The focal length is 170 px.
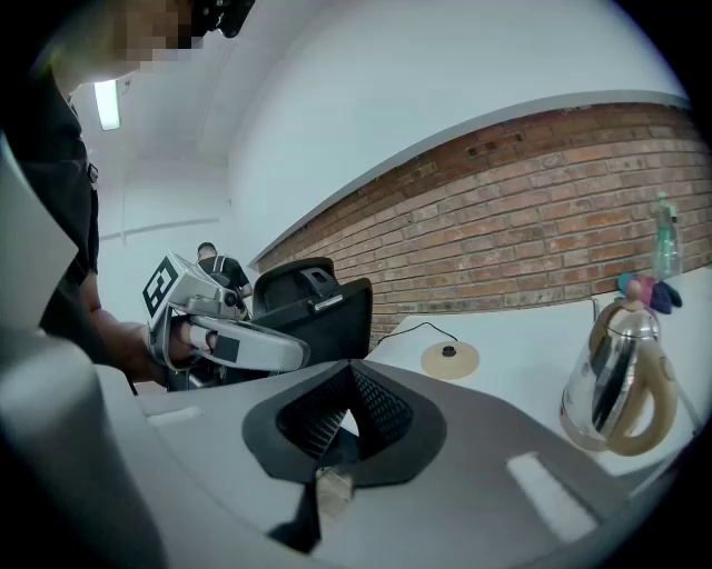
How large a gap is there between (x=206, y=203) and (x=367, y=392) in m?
2.76

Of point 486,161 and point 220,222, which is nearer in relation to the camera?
point 486,161

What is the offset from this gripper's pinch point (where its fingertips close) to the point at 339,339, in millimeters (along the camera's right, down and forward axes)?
(-39, 156, 452)

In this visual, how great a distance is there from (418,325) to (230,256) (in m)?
2.34

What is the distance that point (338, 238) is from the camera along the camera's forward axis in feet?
3.34

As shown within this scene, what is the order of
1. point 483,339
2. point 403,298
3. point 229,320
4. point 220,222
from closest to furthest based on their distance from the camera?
1. point 229,320
2. point 483,339
3. point 403,298
4. point 220,222

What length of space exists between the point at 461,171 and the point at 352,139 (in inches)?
19.23

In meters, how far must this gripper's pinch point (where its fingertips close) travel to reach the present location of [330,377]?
0.03

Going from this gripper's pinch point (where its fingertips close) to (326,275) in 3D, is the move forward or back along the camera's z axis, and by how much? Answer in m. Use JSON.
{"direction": "forward", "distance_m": 0.355}

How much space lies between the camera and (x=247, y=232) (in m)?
1.67

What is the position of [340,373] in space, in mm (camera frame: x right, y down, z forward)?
(-7, 54, 88)

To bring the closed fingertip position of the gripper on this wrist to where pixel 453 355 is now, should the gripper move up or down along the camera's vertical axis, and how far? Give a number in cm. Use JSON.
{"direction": "down", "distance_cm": 14.9}

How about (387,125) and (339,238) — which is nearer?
(387,125)

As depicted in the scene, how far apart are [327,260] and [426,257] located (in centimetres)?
43.4

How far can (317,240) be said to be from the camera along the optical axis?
115.0cm

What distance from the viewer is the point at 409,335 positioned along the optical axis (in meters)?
0.62

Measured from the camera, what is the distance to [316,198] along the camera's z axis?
86.6 cm

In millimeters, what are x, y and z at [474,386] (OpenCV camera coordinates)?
(267, 238, 288)

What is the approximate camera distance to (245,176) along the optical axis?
4.919 feet

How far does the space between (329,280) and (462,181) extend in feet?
2.05

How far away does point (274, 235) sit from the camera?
49.63 inches

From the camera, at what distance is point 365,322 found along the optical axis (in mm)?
656

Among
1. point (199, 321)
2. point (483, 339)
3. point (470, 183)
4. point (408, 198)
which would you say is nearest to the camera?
point (199, 321)

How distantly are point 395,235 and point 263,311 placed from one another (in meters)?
0.64

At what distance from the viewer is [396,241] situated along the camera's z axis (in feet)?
2.57

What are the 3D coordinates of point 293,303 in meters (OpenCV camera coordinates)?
(-0.148, 0.062, 0.400)

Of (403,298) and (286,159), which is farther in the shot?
(286,159)
